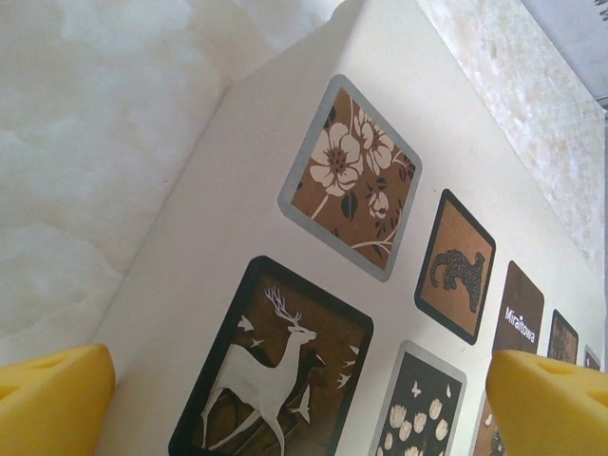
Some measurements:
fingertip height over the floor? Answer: 73 mm
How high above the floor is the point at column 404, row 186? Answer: 85 mm
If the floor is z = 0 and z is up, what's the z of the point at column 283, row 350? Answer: 85 mm
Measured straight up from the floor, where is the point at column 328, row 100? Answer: 85 mm
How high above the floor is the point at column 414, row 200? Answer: 85 mm
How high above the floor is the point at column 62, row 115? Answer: 0 mm
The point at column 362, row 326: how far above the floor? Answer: 85 mm
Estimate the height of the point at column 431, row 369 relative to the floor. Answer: 85 mm
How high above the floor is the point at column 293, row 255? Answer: 85 mm
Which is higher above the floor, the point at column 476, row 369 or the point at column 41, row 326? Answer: the point at column 476, row 369
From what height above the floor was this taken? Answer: 147 mm
